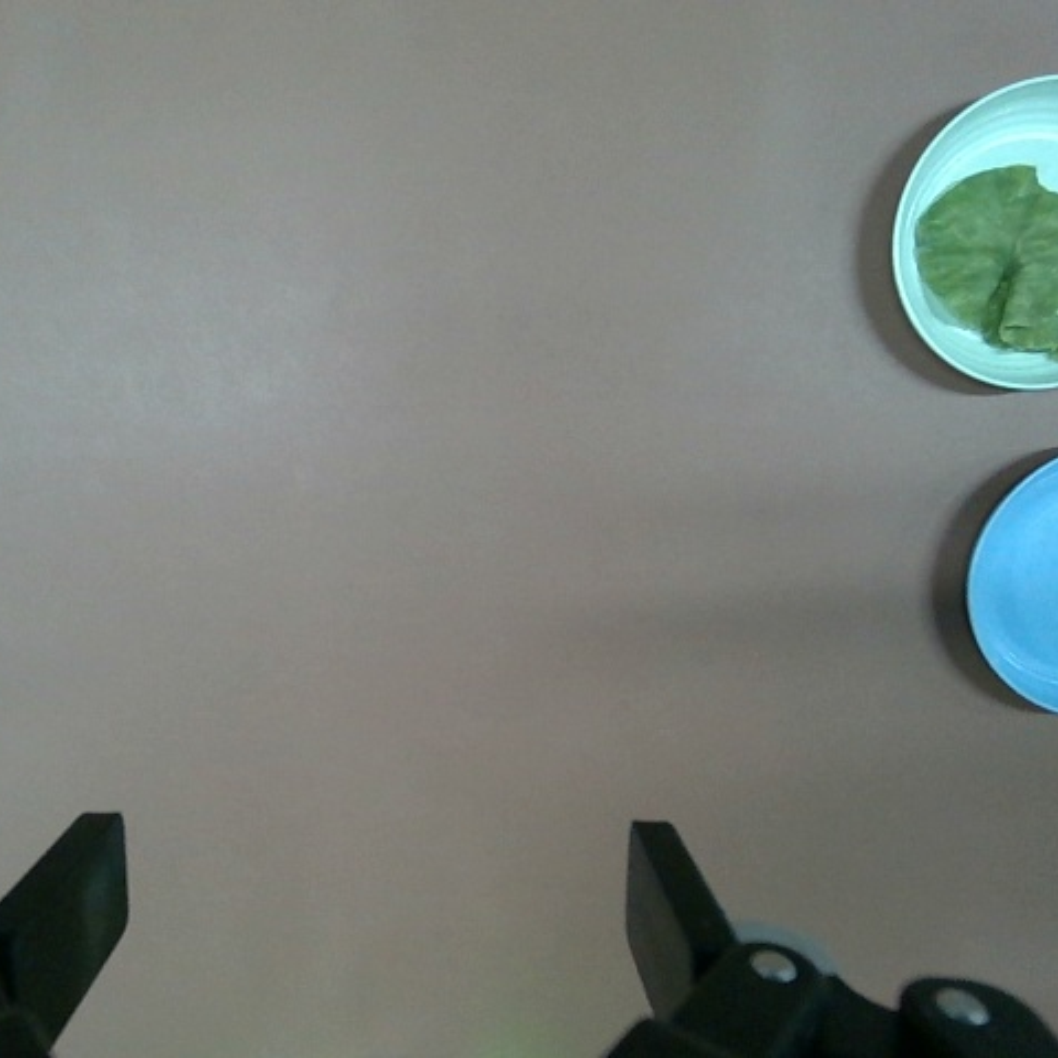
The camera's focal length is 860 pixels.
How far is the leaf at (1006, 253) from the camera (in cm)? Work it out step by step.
Real span ≈ 11.9 cm
Endpoints: (996, 347), (1017, 165)
Span in pixels = sqrt((1017 - 996)^2 + (347 - 165)^2) = 183 px
Depth = focal length * real span / span in pixels = 860 * 11.9 / 183 = 55.9 cm
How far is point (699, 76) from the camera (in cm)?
57.1
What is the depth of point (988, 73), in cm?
56.4
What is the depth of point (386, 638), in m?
0.633
